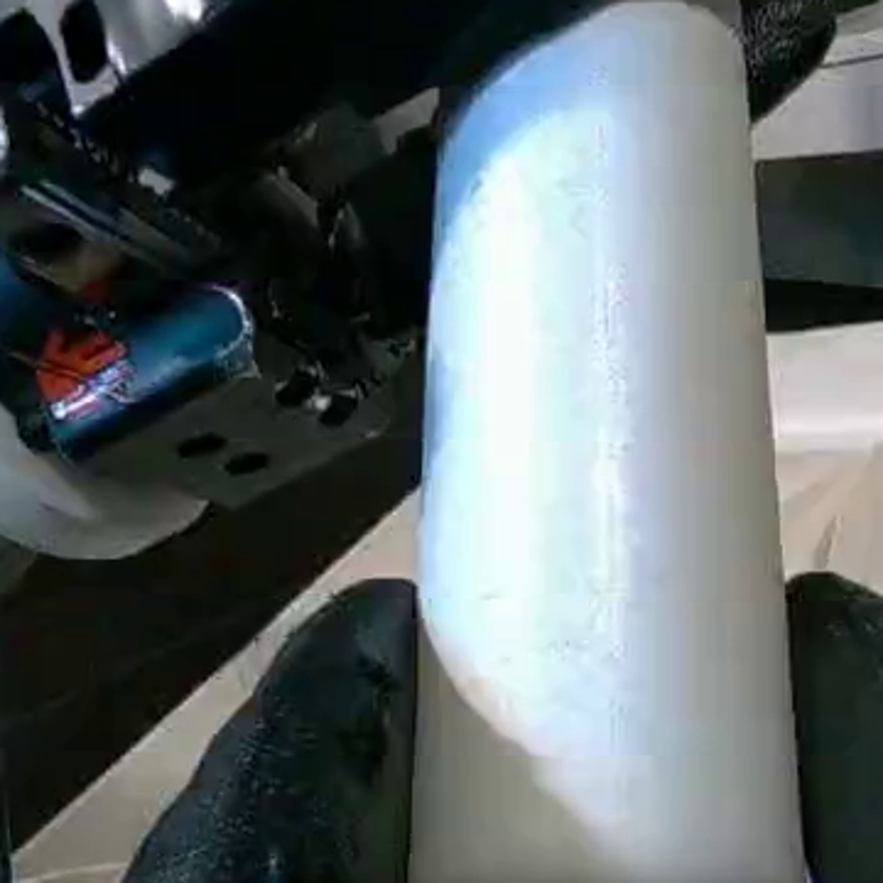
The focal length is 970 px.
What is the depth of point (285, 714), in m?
0.079
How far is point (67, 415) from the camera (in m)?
0.135
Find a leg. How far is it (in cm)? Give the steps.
Location: (592, 474)
Opposite edges: (423, 519), (778, 519)
Span in pixels = 778 - 423 = 355 px
Actual span ≈ 3.6 cm
Distance = focal length * actual span / span in pixels = 970 * 3.6 / 355 = 9.8 cm
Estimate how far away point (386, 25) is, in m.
0.111
